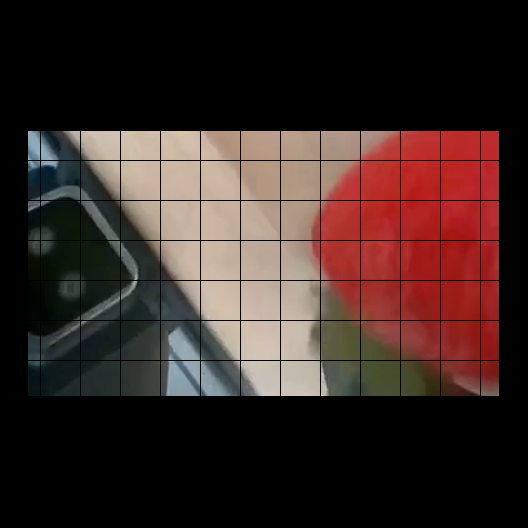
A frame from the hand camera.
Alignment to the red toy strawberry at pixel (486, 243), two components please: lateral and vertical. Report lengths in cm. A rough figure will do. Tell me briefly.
Shift it 2 cm to the right and 4 cm up.
